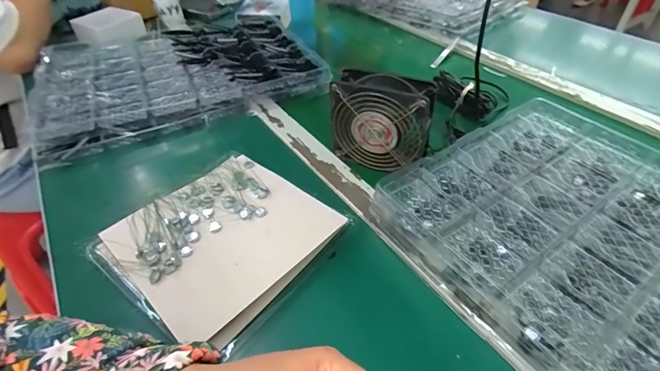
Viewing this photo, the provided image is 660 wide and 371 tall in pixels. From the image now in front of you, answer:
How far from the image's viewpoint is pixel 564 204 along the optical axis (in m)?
0.40

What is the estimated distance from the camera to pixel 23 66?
73.6 centimetres

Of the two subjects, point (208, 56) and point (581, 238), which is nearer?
point (581, 238)

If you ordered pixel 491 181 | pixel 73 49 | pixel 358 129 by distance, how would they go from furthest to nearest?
pixel 73 49, pixel 358 129, pixel 491 181

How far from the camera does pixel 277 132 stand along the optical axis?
0.56m

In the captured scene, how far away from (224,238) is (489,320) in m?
0.26

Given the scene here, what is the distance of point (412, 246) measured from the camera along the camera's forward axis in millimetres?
391

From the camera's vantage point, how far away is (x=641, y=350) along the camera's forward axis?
280 mm

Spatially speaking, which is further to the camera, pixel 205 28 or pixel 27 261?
pixel 27 261

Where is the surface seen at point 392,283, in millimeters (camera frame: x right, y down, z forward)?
(61, 96, 367)

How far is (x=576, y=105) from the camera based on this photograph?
61.1 centimetres

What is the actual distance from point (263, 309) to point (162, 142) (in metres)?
0.34

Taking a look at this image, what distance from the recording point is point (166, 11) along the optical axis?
37.47 inches

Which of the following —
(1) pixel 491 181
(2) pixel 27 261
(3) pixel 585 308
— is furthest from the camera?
(2) pixel 27 261

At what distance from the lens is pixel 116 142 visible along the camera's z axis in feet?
1.76

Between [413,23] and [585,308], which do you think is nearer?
[585,308]

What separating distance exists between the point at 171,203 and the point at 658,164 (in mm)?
555

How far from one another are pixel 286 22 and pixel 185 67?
0.34 metres

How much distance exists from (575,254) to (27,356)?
1.434ft

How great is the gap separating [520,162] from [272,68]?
1.336ft

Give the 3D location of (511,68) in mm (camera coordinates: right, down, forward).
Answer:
(341, -220, 706)

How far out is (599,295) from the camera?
0.32 metres

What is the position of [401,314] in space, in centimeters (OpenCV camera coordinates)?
(6.6, 11.9, 34.4)
